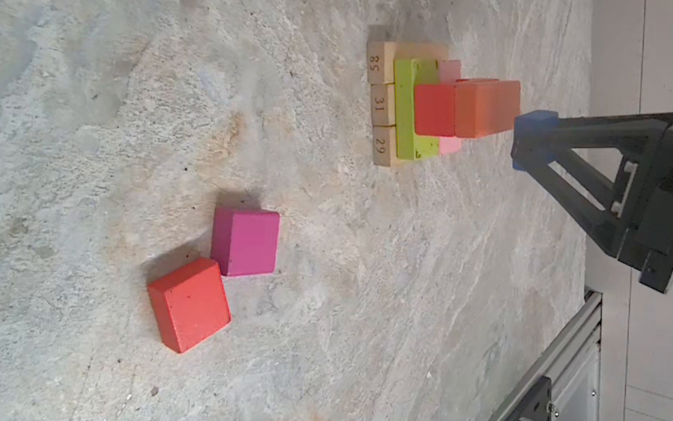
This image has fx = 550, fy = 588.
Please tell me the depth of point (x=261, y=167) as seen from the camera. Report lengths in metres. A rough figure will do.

Its depth is about 0.30 metres.

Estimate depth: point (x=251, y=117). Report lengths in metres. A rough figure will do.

It's about 0.29 metres away.

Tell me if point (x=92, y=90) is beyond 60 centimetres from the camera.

no

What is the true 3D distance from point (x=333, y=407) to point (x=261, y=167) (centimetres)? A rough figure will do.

Close to 16 centimetres.

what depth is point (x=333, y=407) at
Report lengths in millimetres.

Estimated at 368 millimetres.

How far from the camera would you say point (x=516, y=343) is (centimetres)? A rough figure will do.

It's 58 centimetres away.

